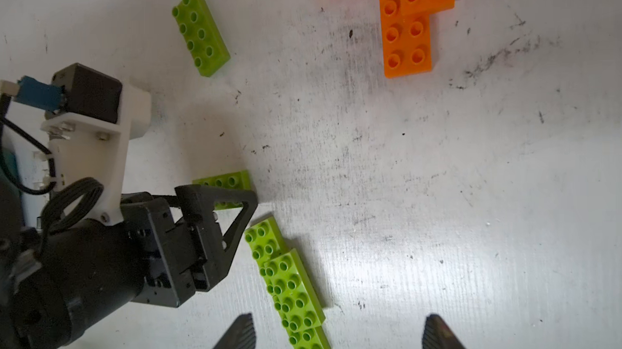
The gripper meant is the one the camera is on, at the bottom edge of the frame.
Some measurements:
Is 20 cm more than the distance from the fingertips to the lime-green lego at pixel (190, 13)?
No.

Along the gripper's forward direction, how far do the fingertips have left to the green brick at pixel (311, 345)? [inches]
3.9 in.

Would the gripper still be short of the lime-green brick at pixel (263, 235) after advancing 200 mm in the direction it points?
No.

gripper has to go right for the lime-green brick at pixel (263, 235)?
No.

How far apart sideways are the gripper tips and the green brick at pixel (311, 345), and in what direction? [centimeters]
2.6 cm left.

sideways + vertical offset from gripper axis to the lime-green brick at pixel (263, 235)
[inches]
2.7 in left / 2.8 in down.

